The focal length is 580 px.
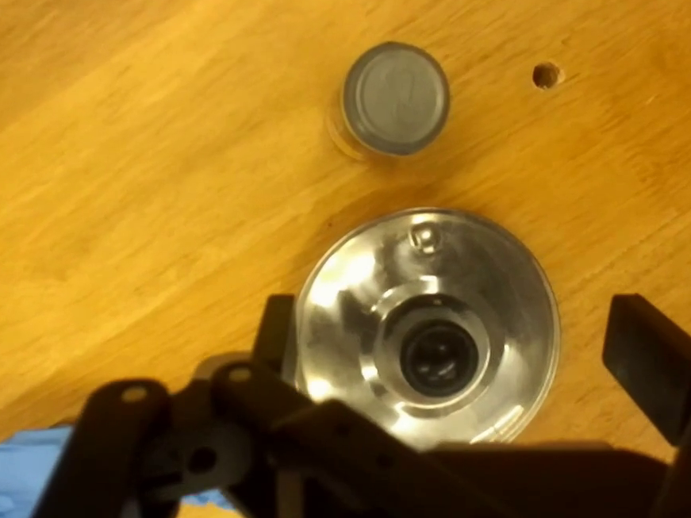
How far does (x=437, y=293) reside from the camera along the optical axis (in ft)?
0.632

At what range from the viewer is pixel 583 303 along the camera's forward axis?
215 mm

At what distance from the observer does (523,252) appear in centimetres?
20.1

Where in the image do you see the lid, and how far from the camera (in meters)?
(431, 332), 0.184 meters

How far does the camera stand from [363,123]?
145 mm

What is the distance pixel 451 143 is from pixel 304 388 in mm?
100

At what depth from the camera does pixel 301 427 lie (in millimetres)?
92

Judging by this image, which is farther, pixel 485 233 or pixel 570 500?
pixel 485 233

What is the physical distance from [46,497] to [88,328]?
13.4 cm

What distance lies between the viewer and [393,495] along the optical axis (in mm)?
77

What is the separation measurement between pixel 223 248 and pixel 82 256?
0.160 ft

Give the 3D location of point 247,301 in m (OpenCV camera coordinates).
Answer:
(-0.035, 0.015, 0.208)

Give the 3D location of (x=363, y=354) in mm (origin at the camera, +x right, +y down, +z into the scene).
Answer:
(6, 33, 198)

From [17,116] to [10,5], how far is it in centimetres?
3.6

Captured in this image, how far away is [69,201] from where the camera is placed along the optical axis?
201 millimetres

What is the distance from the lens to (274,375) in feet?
0.377

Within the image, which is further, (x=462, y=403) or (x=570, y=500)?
(x=462, y=403)
